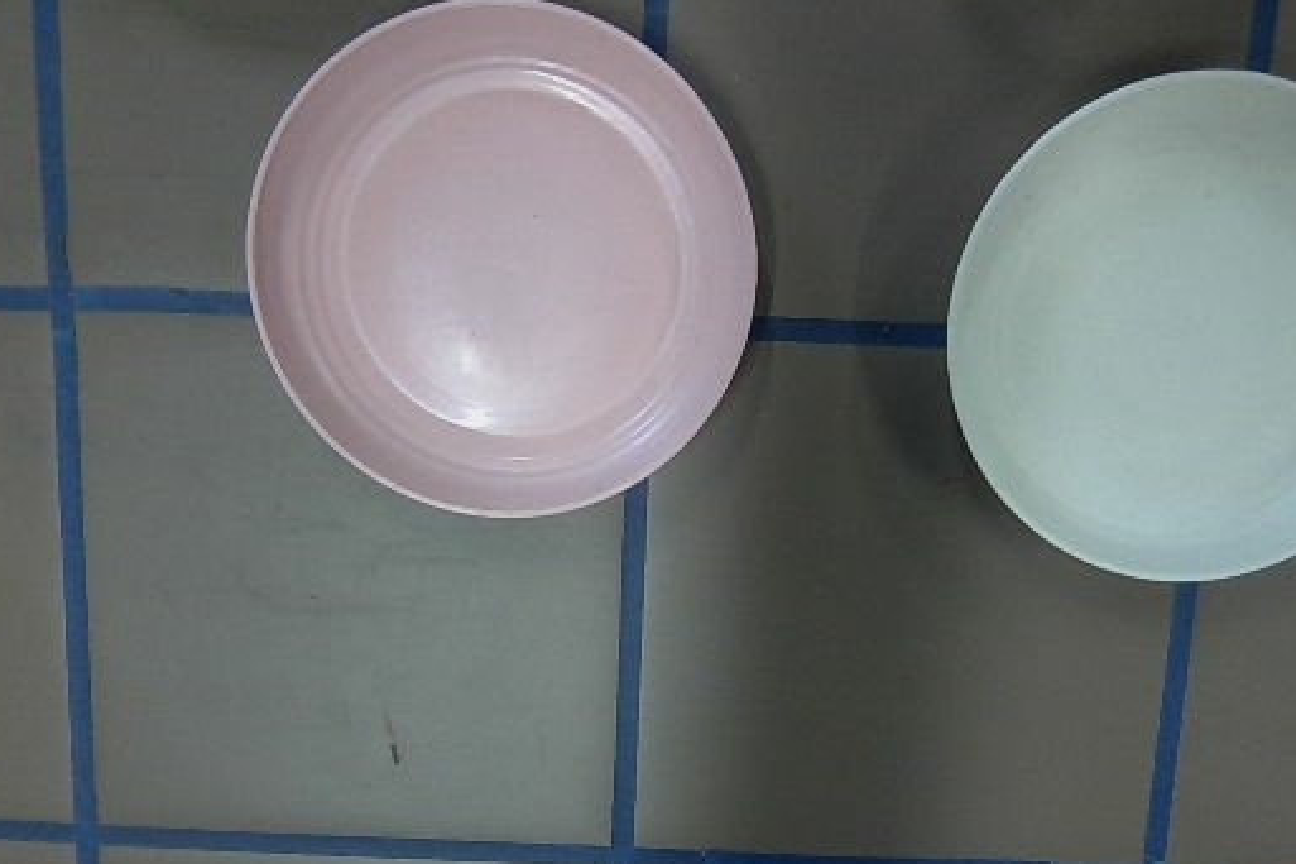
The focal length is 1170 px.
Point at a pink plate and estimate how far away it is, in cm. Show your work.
Pixel: (501, 238)
Endpoints: (248, 256), (754, 256)
Size in the image = 754 − 248 = 506 px
Real size ≈ 19.8 cm
Distance from the camera = focal length × real size ÷ size in the image = 1170 × 19.8 ÷ 506 = 45.8 cm
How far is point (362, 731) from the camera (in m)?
0.519
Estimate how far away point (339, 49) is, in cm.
46.9
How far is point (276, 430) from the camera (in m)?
0.496
